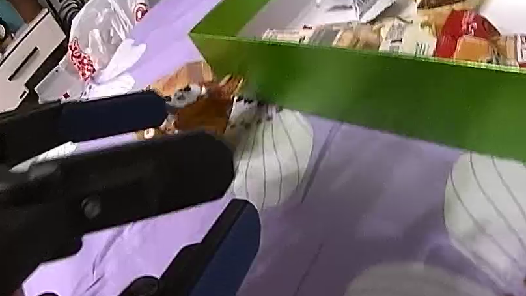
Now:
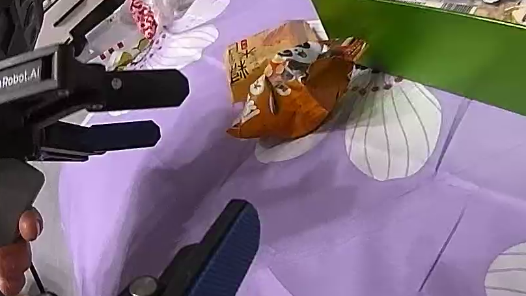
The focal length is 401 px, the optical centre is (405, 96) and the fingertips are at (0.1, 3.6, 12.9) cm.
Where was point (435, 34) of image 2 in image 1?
[303, 65]
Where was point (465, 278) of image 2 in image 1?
out of view
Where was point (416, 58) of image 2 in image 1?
[292, 87]
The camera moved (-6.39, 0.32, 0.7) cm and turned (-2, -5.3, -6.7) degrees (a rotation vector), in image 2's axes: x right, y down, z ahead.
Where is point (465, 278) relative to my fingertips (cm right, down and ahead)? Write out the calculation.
In image 1: out of view, so can't triangulate
Depth by eye ≈ 18.0 cm
Right of the camera ≈ 3.0 cm
Down from the camera ≈ 8.9 cm
Offset = (right, down, depth) - fingertips = (3.0, 8.9, 18.0) - (0.1, 3.6, 12.9) = (2.9, 5.3, 5.1) cm
Between the fingers? no
